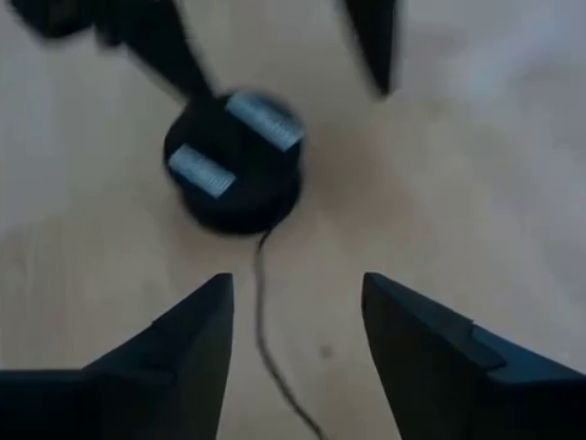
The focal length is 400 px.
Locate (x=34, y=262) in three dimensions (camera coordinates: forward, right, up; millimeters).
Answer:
(202, -139, -23)

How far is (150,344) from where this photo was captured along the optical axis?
6.5 centimetres

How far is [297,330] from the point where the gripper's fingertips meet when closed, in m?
0.086

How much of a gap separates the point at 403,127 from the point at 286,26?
114 mm

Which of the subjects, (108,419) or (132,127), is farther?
(132,127)

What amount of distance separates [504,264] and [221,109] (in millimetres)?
155

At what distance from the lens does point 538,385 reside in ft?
0.163

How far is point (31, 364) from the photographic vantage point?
0.590 ft

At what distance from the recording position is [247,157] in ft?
0.611

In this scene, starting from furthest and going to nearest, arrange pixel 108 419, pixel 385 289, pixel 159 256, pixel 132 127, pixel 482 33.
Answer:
pixel 482 33 → pixel 132 127 → pixel 159 256 → pixel 385 289 → pixel 108 419

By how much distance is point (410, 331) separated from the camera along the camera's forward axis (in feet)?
0.262

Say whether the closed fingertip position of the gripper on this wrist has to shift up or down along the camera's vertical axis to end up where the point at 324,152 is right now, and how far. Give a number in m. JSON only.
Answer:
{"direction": "up", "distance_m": 0.058}

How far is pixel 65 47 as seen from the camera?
27.3 cm

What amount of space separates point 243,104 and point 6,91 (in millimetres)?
183

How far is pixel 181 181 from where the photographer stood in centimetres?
18.1

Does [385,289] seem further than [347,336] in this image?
No

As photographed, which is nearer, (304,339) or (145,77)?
(304,339)

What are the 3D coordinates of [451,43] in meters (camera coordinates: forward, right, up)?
(0.270, 0.104, 0.117)

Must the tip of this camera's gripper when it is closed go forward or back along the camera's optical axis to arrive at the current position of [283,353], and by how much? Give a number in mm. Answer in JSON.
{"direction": "forward", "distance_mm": 75}

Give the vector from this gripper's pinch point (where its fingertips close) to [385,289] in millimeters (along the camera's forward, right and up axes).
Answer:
(-14, 20, 3)

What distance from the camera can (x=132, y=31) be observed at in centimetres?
13.4

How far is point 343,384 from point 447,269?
0.249ft

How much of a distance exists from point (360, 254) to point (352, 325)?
0.119 ft

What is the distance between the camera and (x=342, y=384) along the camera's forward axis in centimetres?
17.9

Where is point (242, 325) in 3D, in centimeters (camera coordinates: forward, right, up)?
(19.0, -2.5, -5.1)

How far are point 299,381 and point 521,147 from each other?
7.03 inches

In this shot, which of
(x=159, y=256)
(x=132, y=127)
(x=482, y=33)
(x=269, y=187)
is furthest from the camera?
(x=482, y=33)
